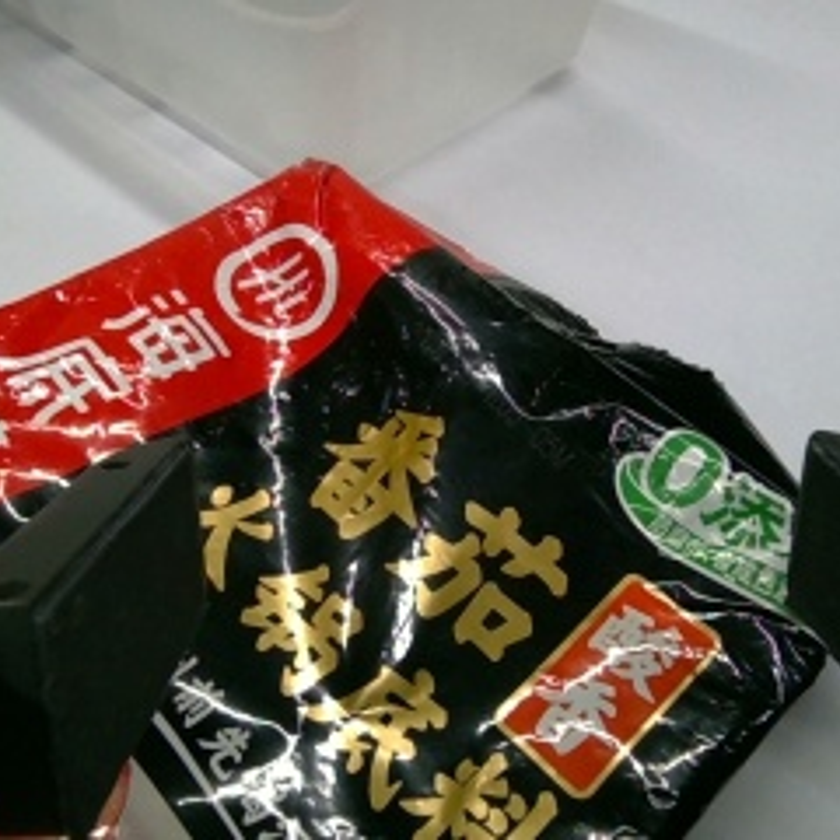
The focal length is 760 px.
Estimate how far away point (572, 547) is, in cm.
11.8
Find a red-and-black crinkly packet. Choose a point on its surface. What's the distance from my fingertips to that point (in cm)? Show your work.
Where the fingertips would meet: at (492, 464), depth: about 11.2 cm
Red-and-black crinkly packet: at (502, 656), depth: about 11.2 cm
Forward = object depth - fingertip depth = 11.2 - 11.2 = 0.0 cm
Right of the fingertips: about 0.1 cm
Down from the fingertips: about 2.8 cm
Distance = sqrt(forward^2 + right^2 + down^2) = sqrt(0.0^2 + 0.1^2 + 2.8^2) = 2.8 cm
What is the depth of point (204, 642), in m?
0.11
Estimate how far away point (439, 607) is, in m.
0.12
